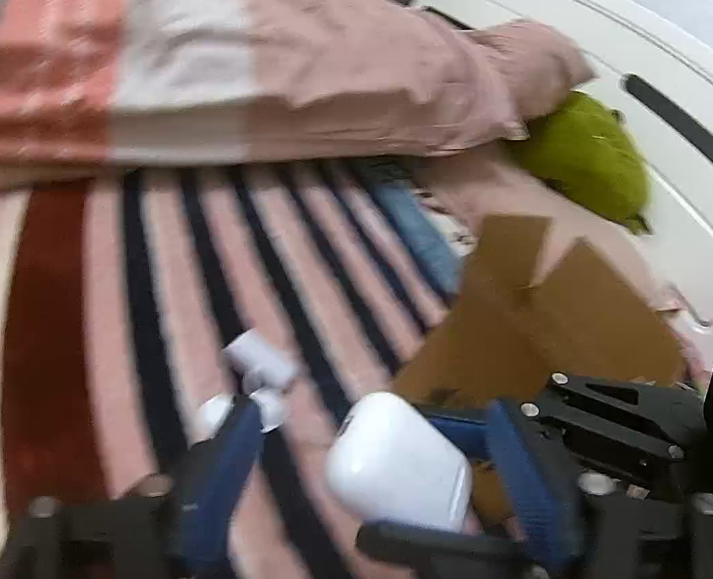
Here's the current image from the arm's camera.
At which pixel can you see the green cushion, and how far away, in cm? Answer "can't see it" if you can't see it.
(588, 159), 67.7 centimeters
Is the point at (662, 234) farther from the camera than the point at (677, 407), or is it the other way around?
the point at (662, 234)
